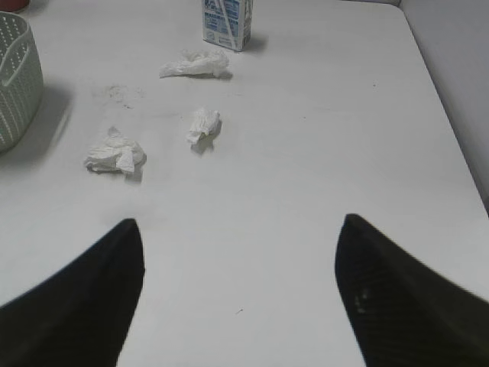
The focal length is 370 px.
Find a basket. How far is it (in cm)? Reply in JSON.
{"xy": [18, 92], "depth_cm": 39.4}
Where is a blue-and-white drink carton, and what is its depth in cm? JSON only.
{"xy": [227, 21], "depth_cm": 52.0}
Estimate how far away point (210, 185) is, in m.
0.41
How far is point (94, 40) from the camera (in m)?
0.57
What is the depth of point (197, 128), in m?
0.45
